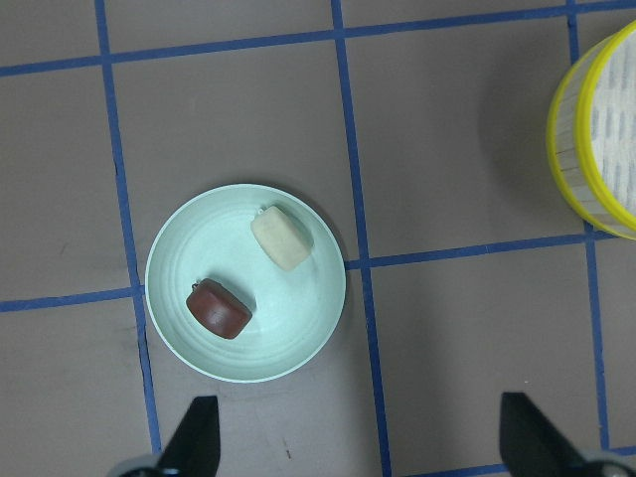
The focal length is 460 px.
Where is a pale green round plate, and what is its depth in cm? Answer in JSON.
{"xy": [206, 240], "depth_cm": 48.3}
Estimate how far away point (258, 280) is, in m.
0.49
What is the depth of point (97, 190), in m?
0.48
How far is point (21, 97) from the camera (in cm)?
47.6
